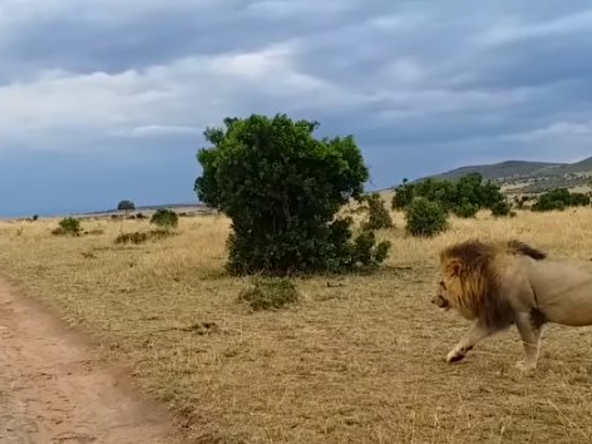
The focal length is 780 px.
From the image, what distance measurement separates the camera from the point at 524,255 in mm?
7633

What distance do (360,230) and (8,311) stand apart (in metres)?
15.3

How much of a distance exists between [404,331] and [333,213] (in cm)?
750

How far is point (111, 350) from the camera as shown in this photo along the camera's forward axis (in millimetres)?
9337

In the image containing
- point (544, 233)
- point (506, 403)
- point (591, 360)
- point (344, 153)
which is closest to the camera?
point (506, 403)

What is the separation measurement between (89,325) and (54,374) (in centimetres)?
241

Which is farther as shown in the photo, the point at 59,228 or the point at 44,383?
the point at 59,228

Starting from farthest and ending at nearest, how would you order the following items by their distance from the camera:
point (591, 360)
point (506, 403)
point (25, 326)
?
point (25, 326)
point (591, 360)
point (506, 403)

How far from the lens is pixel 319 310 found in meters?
11.6

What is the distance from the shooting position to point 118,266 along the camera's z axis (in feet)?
62.1

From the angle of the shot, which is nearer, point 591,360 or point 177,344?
point 591,360

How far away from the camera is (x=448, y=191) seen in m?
40.1

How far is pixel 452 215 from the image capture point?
34.0 metres

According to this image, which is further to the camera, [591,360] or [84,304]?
[84,304]

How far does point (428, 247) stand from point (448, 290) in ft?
41.2

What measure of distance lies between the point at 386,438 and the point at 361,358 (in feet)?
8.93

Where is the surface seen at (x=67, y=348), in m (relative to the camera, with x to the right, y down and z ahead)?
(-2.90, 1.60, 9.86)

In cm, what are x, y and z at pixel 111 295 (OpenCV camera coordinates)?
(-330, 131, 1392)

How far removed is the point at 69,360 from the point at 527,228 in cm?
1795

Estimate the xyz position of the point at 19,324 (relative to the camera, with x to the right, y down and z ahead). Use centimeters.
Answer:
(-414, 153, 1166)

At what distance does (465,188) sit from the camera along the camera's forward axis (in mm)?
41232

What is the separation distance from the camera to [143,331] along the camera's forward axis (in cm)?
1024

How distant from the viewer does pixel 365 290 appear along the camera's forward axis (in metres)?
13.5
